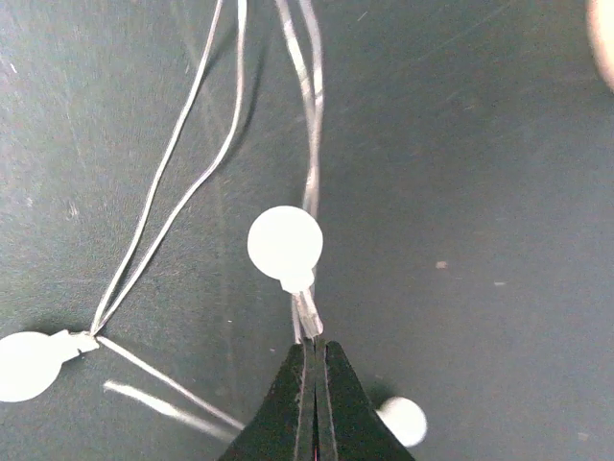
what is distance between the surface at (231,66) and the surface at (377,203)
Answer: Roughly 2.4 inches in a straight line.
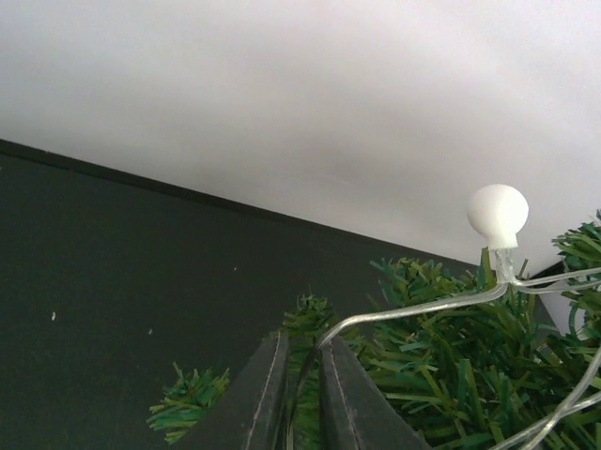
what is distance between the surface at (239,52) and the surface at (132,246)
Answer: Roughly 9.6 inches in a straight line.
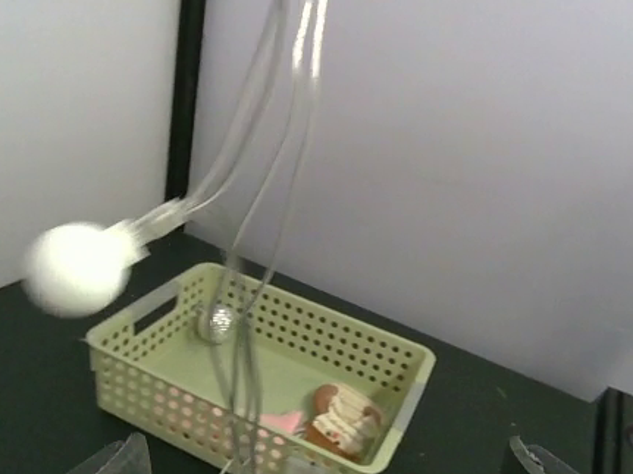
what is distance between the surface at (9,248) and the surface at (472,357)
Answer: Roughly 24.6 inches in a straight line.
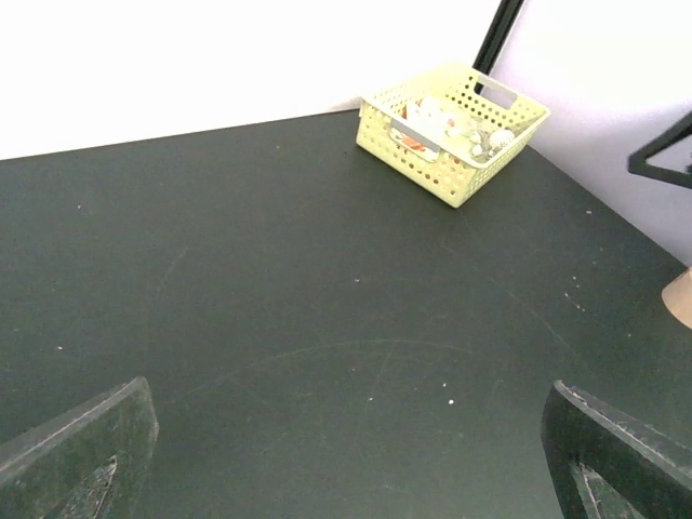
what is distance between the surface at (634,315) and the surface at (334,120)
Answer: Roughly 20.6 inches in a straight line.
